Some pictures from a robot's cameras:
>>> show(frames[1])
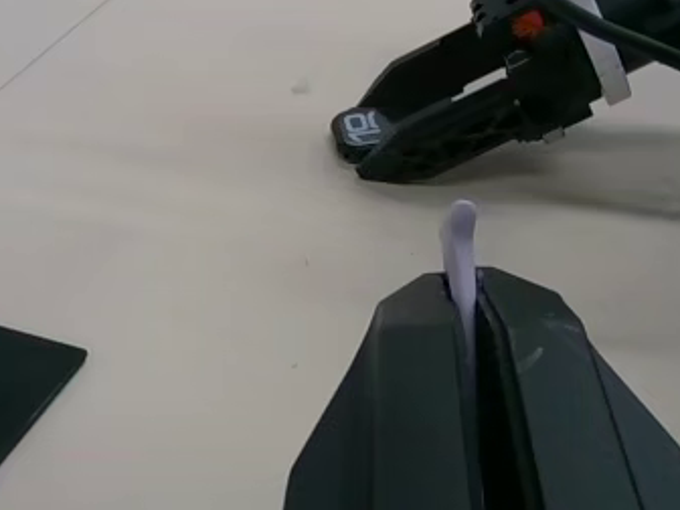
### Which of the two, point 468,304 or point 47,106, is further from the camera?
Point 47,106.

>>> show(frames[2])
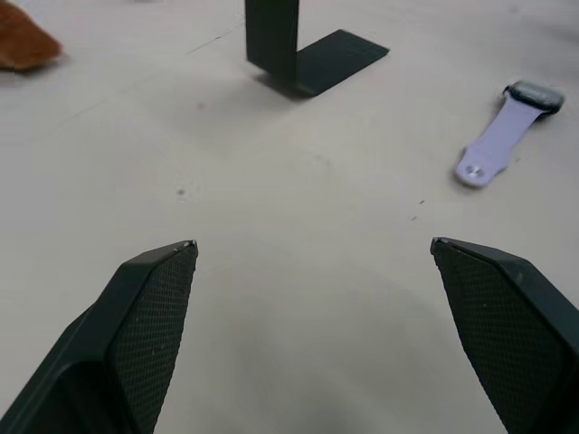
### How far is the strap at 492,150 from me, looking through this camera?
225 mm.

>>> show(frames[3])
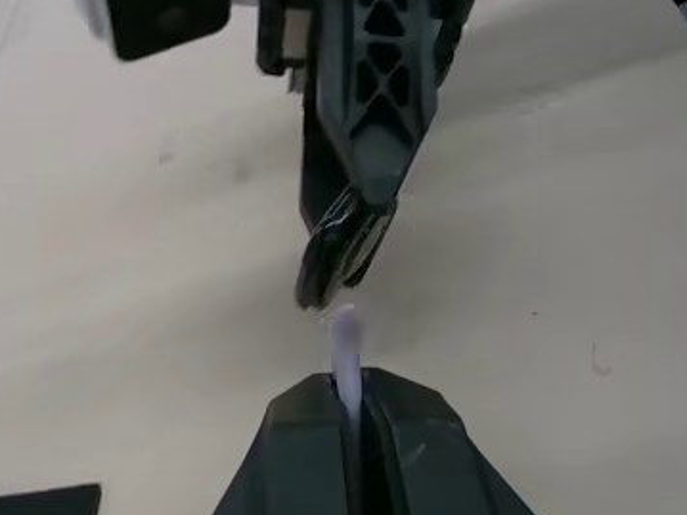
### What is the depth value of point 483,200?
310 mm.

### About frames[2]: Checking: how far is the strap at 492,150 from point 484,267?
182 mm.

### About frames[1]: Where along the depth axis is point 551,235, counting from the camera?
313 mm.

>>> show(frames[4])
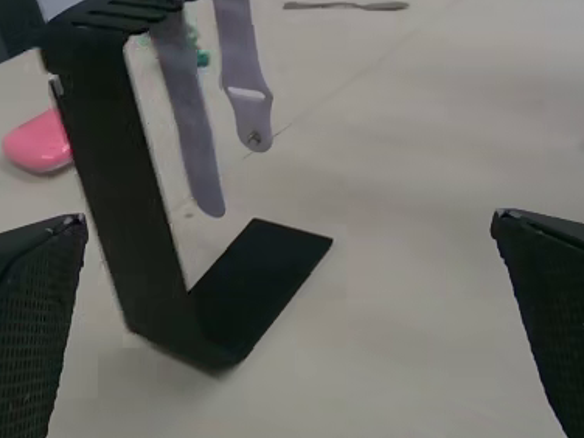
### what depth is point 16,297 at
72 mm.

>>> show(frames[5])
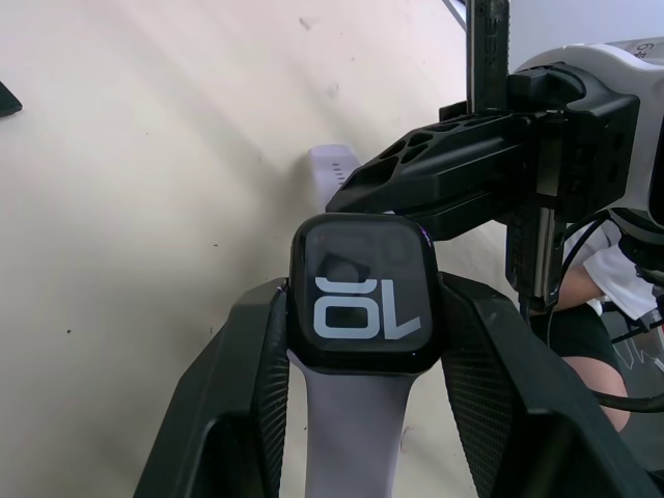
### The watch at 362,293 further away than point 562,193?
No.

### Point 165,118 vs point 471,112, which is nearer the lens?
Point 471,112.

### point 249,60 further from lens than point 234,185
Yes.

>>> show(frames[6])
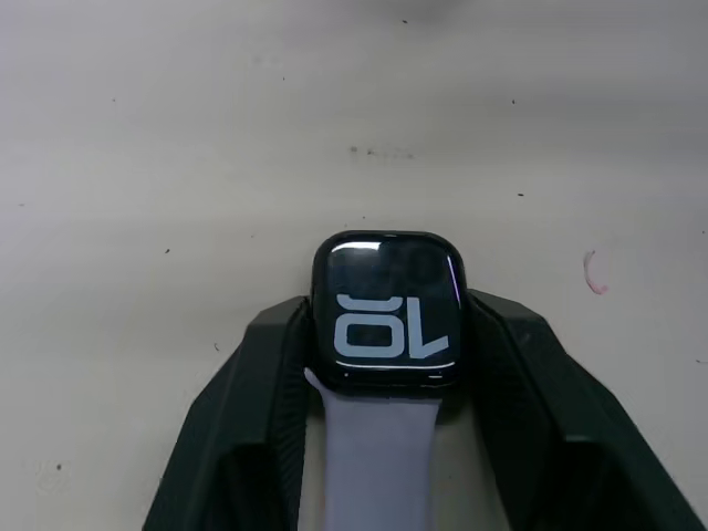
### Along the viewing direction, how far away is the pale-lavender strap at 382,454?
82 mm.

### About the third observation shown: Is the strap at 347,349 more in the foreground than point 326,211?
Yes.

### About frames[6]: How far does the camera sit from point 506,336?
75 mm.

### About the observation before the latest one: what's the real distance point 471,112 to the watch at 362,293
80 mm.

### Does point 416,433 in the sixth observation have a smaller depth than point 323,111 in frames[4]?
Yes.

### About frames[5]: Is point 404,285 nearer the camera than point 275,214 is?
Yes.

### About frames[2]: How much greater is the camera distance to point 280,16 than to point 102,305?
157 mm.

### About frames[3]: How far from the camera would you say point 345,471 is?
70 mm.

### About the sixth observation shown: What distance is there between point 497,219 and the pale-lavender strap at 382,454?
65 mm.

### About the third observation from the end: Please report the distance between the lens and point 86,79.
210 mm.

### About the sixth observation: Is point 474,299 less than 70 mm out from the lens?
No.

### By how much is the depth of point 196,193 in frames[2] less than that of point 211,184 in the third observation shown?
167 mm.

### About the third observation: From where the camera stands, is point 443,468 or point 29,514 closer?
Point 443,468.

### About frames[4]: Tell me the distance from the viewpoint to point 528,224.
92 mm.

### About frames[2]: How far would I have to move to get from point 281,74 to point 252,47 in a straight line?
28 mm.

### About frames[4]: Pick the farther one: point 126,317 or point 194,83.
Point 126,317.

